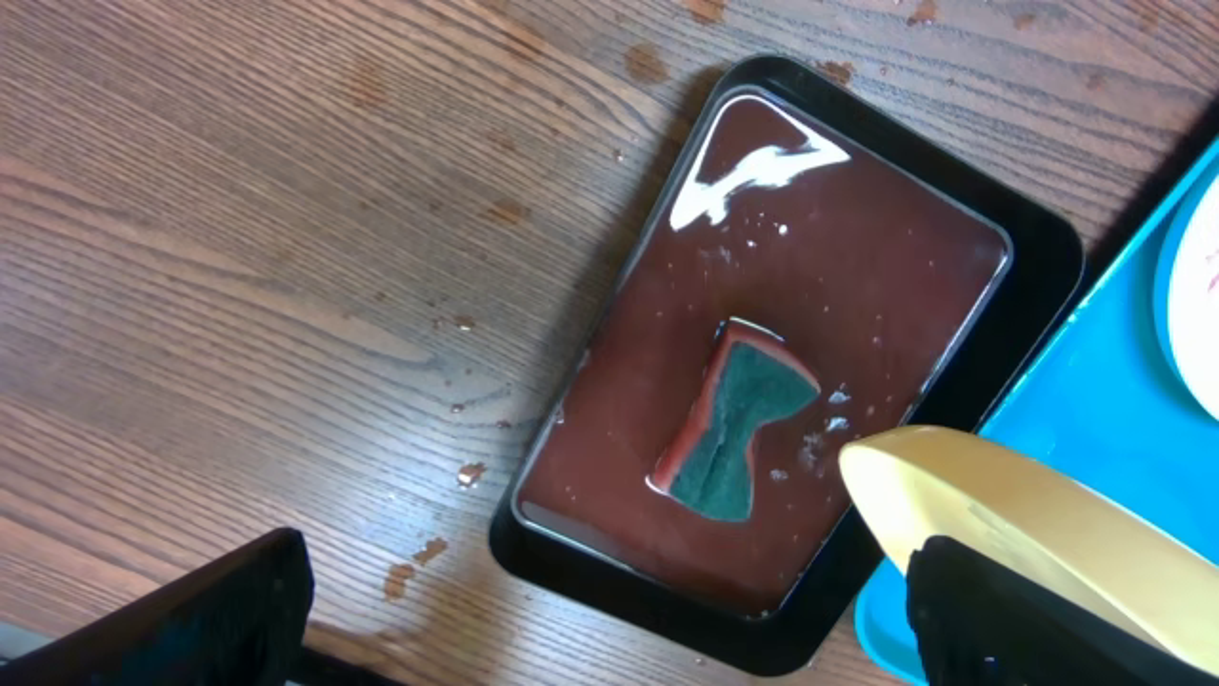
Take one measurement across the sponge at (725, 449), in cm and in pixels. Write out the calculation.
True size ≈ 9.7 cm
Endpoints: (695, 511), (780, 340)
Size in pixels = √((780 − 695)² + (511 − 340)²) = 191 px
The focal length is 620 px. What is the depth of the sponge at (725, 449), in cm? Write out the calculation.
Depth = focal length × true size / size in pixels = 620 × 9.7 / 191 = 31.5 cm
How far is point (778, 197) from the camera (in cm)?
30.0
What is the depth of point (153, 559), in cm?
34.9
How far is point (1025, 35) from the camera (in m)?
0.286
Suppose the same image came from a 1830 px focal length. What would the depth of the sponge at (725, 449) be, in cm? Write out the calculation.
Depth = focal length × true size / size in pixels = 1830 × 9.7 / 191 = 92.9 cm
